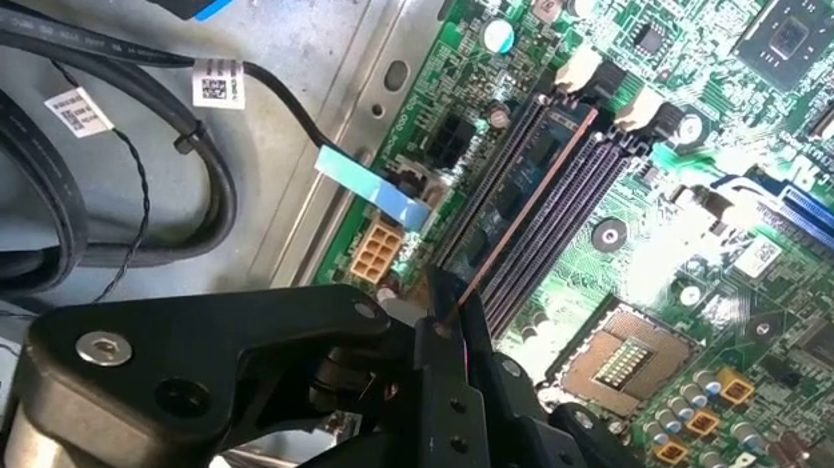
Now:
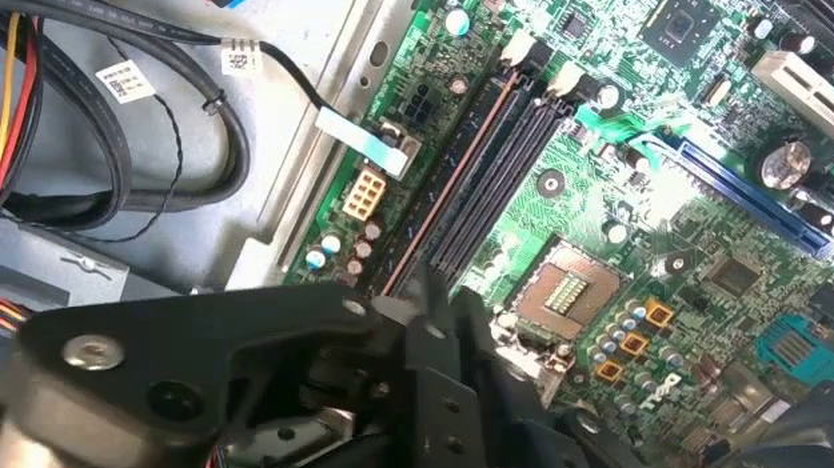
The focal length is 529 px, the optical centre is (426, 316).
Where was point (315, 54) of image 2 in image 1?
[317, 75]
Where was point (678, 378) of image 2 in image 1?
[752, 458]
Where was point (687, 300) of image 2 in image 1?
[771, 371]
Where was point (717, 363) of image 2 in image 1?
[802, 442]
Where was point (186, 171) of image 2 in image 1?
[156, 220]
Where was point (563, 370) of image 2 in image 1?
hidden
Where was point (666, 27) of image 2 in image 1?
[771, 39]
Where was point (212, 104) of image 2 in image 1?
[187, 140]
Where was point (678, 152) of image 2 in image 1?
[778, 199]
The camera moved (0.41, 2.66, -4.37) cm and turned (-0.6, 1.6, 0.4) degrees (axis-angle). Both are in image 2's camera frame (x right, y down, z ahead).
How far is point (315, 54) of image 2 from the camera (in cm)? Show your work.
Same point in image 1: (317, 75)
Lens distortion: small
Corrected for the turn = (317, 75) rotated by (0.6, -1.6, -0.4) degrees = (299, 68)
Disparity in x = 299 - 315 = -16 px
Pixels from centre = 299 - 426 = -127 px
Depth = (focal length * move right - pixels from centre * move ahead) / disparity = (529 * 0.41 - (-127) * (-4.37)) / (-16) = (216.89 - 554.99) / (-16) = -338.1 / (-16) = 21.1 cm
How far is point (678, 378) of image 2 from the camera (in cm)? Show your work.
Same point in image 1: (752, 458)
Lens distortion: small
Corrected for the turn = (752, 458) rotated by (0.6, -1.6, -0.4) degrees = (732, 448)
Disparity in y = 448 - 378 = 70 px
Pixels from centre = 448 - 316 = 132 px
Depth = (focal length * move down - pixels from centre * move ahead) / disparity = (529 * 2.66 - 132 * (-4.37)) / 70 = (1407.14 - (-576.84)) / 70 = 1983.98 / 70 = 28.3 cm
